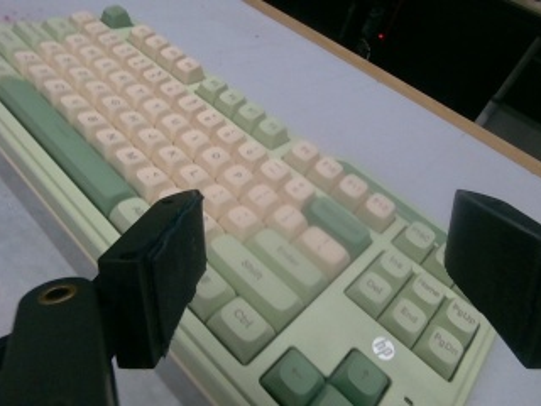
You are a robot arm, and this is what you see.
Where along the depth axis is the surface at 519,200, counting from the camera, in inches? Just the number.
12.5
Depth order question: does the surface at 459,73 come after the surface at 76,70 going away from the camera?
Yes
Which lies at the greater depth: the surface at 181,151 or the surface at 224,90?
surface at 224,90
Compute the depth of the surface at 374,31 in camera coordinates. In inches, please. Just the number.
71.5
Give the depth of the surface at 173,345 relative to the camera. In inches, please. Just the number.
5.9
